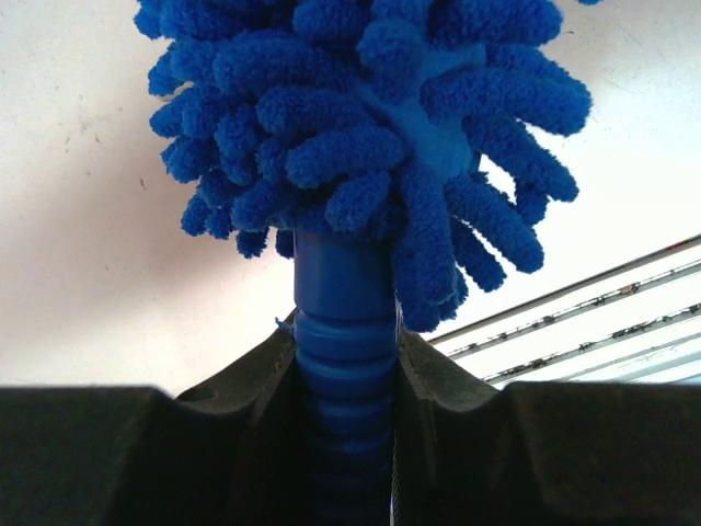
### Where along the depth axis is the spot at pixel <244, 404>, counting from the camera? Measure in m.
0.068

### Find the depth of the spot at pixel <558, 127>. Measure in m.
0.081

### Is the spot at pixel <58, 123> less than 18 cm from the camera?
No

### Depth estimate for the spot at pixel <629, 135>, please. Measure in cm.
29.3

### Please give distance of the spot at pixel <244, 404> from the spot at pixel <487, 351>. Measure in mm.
306

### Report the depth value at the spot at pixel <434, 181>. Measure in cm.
8.7

